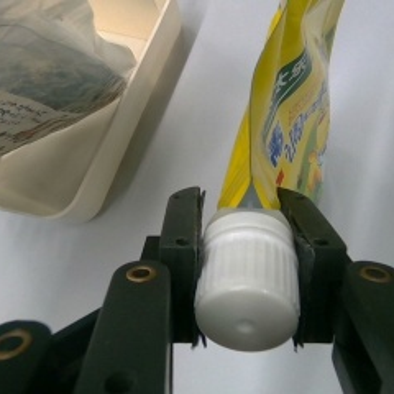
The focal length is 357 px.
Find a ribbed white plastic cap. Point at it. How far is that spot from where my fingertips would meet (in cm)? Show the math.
Where the fingertips would meet: pixel (231, 217), depth ≈ 11.2 cm
Ribbed white plastic cap: pixel (249, 274), depth ≈ 7.5 cm
Forward = object depth - fingertip depth = 7.5 - 11.2 = -3.7 cm
Right of the fingertips ≈ 0.0 cm
Down from the fingertips ≈ 1.0 cm
Total distance = √(forward² + right² + down²) = √((-3.7)² + 0.0² + 1.0²) = 3.8 cm
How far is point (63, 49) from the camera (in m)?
0.15
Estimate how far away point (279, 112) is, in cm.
11.9
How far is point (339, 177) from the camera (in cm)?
26.4
